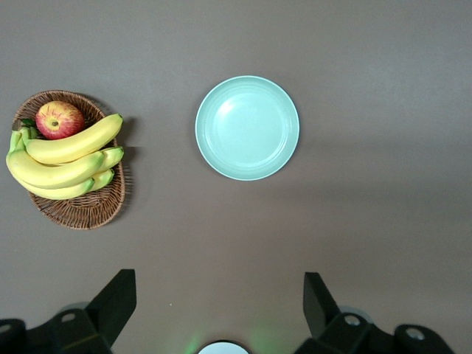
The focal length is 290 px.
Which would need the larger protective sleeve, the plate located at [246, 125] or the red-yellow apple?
The plate

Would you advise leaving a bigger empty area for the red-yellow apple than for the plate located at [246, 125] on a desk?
No

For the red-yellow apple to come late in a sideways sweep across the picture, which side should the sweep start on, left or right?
Right

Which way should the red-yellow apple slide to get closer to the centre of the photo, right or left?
Right

